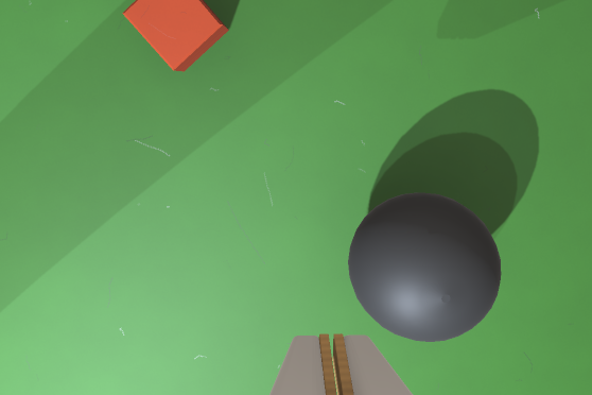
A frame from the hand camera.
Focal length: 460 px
Prompt: Say whether the ball at x=424, y=267 is less than 18 centimeters from the pincer tips. (yes/no)
Response: yes

Prompt: How far forward of the tool tip is the block at x=175, y=20, along the tool axis in centimetres? Number only.
Response: 12.3

Prompt: pixel x=64, y=387 less than 10 centimeters from the end effector fingertips
(yes/no)
Response: no

Prompt: If the end effector should aim straight at the block at x=175, y=20, what in-plane move is needed in centimetres?
Response: 5.9 to the left and 7.0 up

Prompt: distance left right from fingers to pixel x=379, y=247 in centimetres?
Response: 2.9 to the right

Prompt: From the fingertips, how far forward (along the gripper axis) is pixel x=379, y=247 in centimetres? Number only.
Response: 8.2

